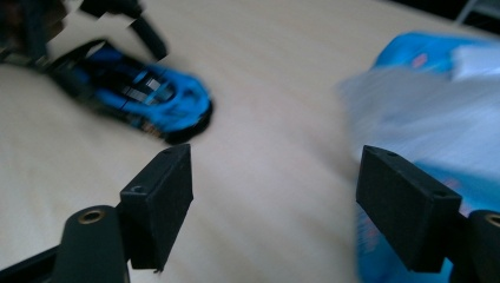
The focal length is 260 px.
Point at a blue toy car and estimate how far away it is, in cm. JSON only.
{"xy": [157, 97], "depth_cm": 22.8}
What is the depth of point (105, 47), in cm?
25.2
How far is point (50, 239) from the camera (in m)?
0.17
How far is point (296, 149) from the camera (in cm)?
22.4
